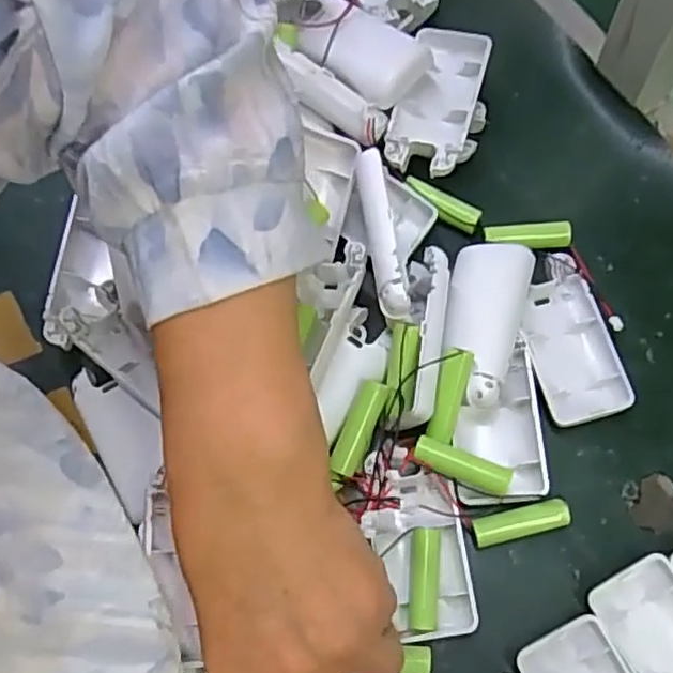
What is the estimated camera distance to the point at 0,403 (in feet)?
0.72

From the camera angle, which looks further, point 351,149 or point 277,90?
point 351,149

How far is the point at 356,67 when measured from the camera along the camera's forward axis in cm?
41.7

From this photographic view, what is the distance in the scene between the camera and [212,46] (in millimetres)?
247

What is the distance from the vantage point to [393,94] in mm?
406

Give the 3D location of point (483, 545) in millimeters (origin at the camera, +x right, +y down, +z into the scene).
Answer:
(75, 107, 327)

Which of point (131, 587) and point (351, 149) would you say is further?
point (351, 149)

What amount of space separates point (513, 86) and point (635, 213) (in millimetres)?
116

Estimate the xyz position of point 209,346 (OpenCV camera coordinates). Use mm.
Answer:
(-46, 5, 251)

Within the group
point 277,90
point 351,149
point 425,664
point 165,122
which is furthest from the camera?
point 351,149

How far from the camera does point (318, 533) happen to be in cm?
25.2

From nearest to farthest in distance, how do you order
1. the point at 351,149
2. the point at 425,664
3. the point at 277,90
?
the point at 277,90 → the point at 425,664 → the point at 351,149

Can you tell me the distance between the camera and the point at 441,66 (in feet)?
1.42

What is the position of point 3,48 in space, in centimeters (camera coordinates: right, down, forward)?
(-9.7, -8.3, 21.6)

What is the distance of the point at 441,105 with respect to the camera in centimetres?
41.8

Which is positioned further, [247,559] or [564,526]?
[564,526]

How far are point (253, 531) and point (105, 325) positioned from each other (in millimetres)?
177

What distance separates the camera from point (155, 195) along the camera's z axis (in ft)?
0.80

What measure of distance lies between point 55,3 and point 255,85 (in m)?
0.07

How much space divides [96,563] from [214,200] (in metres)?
0.14

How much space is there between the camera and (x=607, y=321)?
363 millimetres

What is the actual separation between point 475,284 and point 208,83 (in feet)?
0.61

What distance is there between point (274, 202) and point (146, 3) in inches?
2.87
